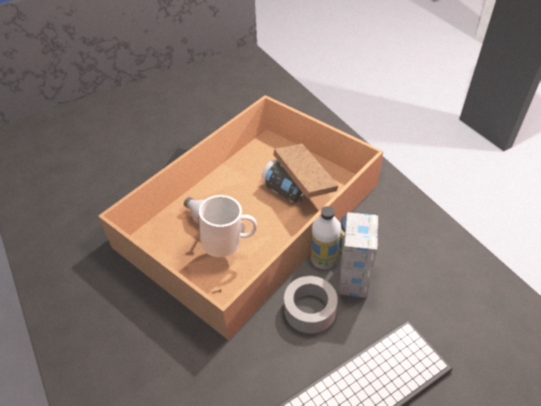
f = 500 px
The bottle seen at <325, 238> has a depth from the camera of 3.6 feet.
Between the surface at <103, 89> and the box seen at <305, 171>, the more distant from the lens is the surface at <103, 89>.
In the real scene, the box seen at <305, 171> and the surface at <325, 117> are separated by 1.2 feet, point to point.
The z-distance from the camera to the jar seen at <281, 182> is 4.2 feet.
Relative to the camera, the surface at <325, 117> sits at a depth of 5.2 feet.
Measured from the camera, the farther of the surface at <326, 64> and the surface at <275, 199> is the surface at <326, 64>.
